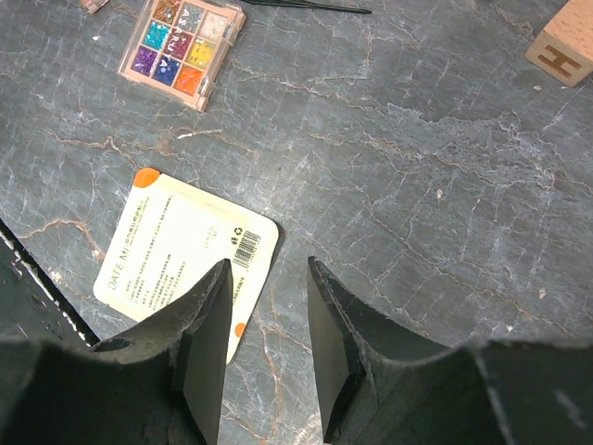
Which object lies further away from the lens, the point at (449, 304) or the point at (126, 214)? My answer is the point at (126, 214).
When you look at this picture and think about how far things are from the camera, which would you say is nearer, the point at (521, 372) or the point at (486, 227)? That's the point at (521, 372).
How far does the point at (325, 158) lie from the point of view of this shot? Its depth is about 9.7 inches.
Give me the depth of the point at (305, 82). Looks like 9.9 inches.
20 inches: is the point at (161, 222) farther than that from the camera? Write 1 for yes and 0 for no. 0
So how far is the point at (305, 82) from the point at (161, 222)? My estimate is 5.2 inches.
